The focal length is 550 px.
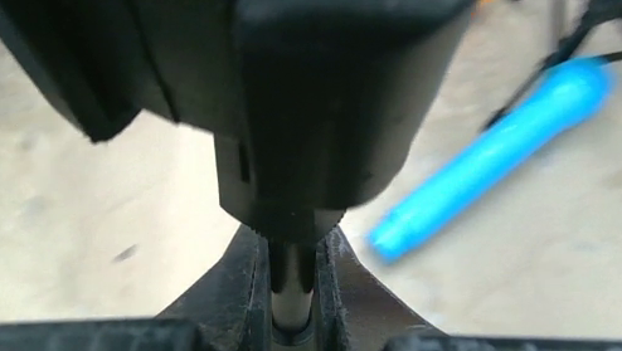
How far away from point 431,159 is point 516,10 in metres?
0.186

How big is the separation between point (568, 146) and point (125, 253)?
346 mm

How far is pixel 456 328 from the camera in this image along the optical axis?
0.365 metres

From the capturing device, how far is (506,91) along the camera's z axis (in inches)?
17.99

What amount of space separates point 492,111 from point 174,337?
1.458 feet

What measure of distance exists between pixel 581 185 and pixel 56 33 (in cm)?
43.4

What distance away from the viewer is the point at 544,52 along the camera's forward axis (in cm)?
47.9

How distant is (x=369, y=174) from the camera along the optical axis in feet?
0.205

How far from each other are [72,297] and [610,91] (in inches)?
17.73

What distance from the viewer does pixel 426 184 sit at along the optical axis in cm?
38.2

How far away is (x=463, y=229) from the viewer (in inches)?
15.66

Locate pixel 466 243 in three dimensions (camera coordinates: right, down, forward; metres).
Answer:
(0.110, 0.048, 0.392)

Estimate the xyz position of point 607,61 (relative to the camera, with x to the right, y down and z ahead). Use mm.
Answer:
(234, -90, 431)

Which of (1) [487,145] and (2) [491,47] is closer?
(1) [487,145]

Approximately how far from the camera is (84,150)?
411 millimetres

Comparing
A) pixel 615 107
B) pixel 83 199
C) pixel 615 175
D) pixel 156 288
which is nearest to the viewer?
pixel 156 288

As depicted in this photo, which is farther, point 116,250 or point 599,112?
point 599,112

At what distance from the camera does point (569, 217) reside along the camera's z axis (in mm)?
407

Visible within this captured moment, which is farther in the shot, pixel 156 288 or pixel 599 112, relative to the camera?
pixel 599 112

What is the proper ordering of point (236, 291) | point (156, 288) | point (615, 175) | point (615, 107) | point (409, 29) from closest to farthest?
point (409, 29) < point (236, 291) < point (156, 288) < point (615, 175) < point (615, 107)

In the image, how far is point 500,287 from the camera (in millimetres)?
379

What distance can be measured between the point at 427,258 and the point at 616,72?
0.823ft

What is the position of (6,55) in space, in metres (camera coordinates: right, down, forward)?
(-0.255, -0.100, 0.447)
